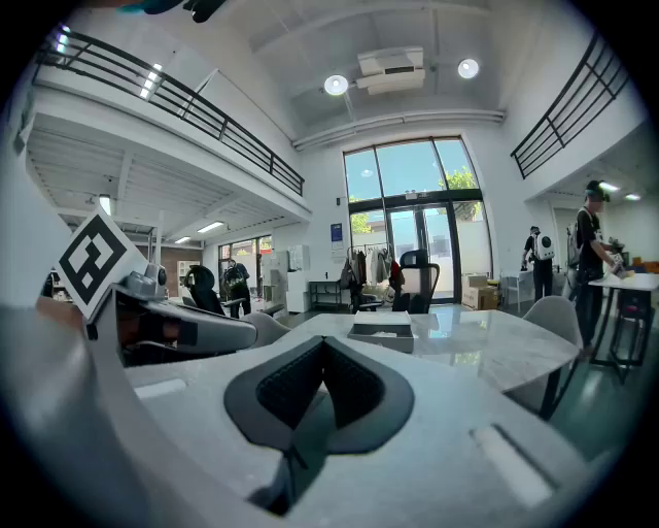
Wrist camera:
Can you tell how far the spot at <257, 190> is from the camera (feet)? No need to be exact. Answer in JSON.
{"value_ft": 8}
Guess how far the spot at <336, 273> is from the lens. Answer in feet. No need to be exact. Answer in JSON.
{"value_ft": 12}
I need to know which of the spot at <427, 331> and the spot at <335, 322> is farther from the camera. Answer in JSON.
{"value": "spot at <335, 322>"}
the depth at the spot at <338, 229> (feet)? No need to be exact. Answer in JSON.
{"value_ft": 12}
